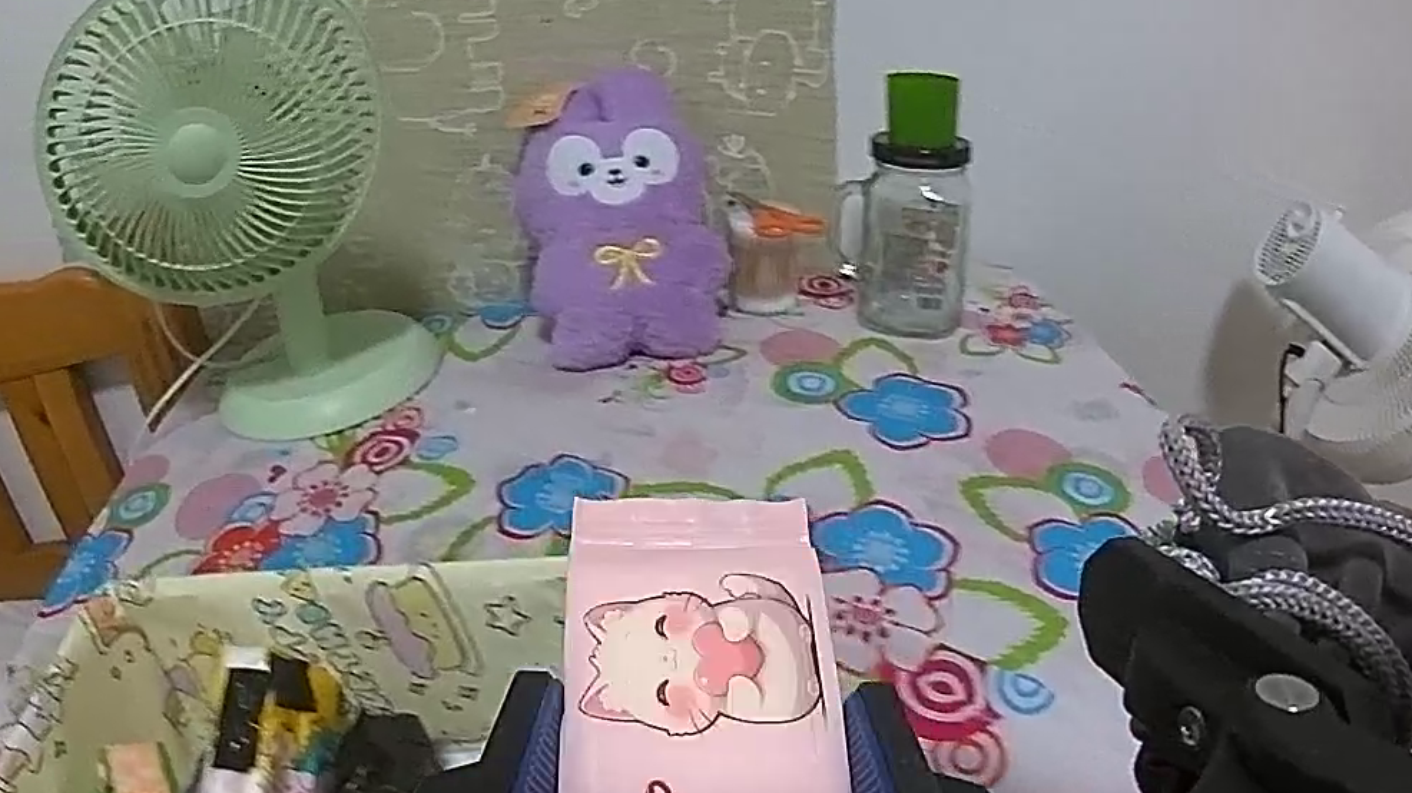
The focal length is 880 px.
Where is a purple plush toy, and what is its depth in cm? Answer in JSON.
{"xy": [612, 179], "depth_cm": 58.0}
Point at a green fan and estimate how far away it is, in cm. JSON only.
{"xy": [205, 115], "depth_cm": 39.2}
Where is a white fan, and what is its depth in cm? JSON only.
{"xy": [1406, 308], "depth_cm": 61.0}
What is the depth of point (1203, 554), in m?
0.109
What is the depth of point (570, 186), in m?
0.582
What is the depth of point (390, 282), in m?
0.696
